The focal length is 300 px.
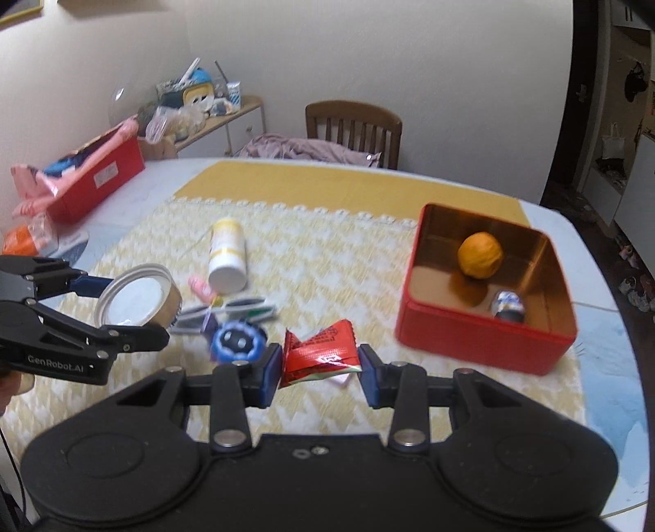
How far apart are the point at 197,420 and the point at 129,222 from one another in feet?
1.466

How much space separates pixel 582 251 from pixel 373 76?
0.986m

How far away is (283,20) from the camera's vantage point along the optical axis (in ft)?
2.914

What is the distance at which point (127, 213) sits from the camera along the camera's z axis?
1.763 feet

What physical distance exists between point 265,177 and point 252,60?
87.9 centimetres

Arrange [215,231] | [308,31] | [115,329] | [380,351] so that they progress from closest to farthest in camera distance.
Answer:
[115,329] → [380,351] → [215,231] → [308,31]

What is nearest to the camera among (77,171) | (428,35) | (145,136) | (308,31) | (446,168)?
(77,171)

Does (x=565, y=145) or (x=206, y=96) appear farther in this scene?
(x=565, y=145)

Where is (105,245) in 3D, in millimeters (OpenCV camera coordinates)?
(-397, -63, 459)

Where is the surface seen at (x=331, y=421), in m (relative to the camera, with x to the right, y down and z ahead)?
(0.009, 0.120, 0.238)

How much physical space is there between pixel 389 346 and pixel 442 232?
0.192 metres

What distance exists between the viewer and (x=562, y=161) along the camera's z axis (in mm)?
2084

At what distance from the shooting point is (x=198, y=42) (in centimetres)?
98.8

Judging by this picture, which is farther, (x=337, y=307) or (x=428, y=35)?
(x=428, y=35)

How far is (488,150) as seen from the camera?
104.5 centimetres

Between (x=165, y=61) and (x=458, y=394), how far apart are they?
140.2 cm

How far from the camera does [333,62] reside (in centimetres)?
98.6

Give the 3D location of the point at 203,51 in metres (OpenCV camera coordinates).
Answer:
(-0.534, -1.035, 1.020)

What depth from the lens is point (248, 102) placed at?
1.129m

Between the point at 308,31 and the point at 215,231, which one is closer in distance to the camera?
the point at 215,231

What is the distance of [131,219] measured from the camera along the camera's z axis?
515 millimetres

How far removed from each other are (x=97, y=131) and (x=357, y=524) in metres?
1.078

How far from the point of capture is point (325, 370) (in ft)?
0.427
